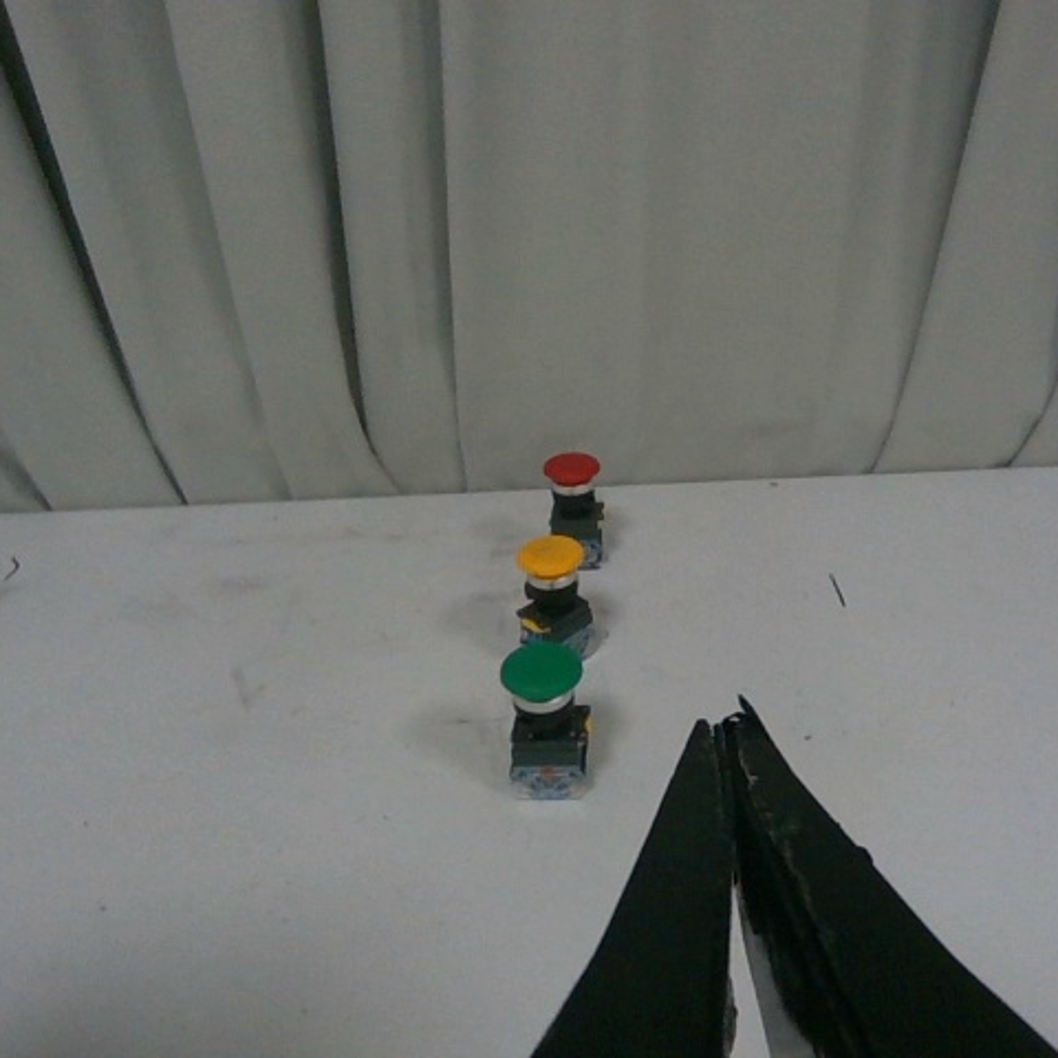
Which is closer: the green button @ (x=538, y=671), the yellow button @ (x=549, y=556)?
green button
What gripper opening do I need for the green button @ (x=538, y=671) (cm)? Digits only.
3.6
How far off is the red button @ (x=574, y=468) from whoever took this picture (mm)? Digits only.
584
